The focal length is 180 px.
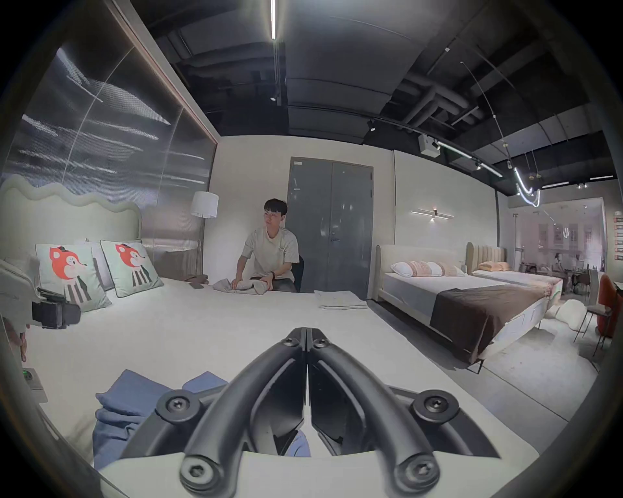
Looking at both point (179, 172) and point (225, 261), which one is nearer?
point (179, 172)

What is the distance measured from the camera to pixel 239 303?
37.89 inches

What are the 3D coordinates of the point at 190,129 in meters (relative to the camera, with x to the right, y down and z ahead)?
(-1.664, -1.652, 1.818)

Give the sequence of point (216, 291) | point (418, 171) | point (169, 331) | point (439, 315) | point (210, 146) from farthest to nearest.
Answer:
point (418, 171), point (210, 146), point (439, 315), point (216, 291), point (169, 331)

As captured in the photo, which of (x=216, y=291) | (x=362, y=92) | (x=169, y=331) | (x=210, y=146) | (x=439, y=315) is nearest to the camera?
(x=169, y=331)

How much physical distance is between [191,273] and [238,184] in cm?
157.9

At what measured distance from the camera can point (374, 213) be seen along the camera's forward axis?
9.764 feet

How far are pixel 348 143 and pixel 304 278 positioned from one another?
2466 millimetres

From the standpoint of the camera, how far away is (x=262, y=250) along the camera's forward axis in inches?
61.43

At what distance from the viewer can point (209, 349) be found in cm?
48.1

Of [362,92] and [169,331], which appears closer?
[169,331]

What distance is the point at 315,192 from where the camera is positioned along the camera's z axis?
2876 mm

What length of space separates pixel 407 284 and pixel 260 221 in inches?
89.31

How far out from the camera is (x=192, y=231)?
234.9 centimetres

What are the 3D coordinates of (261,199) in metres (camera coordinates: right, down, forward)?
(-0.799, -0.800, 2.784)

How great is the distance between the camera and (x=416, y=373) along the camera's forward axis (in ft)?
1.334

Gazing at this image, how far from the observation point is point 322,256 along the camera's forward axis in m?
2.916

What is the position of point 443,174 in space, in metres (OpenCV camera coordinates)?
(2.812, -1.611, 3.071)

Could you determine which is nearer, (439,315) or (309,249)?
(439,315)

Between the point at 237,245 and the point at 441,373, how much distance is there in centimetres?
285.8

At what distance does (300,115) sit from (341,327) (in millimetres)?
2802

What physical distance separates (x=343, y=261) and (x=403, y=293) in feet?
3.745

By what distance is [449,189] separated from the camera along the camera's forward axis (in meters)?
3.086
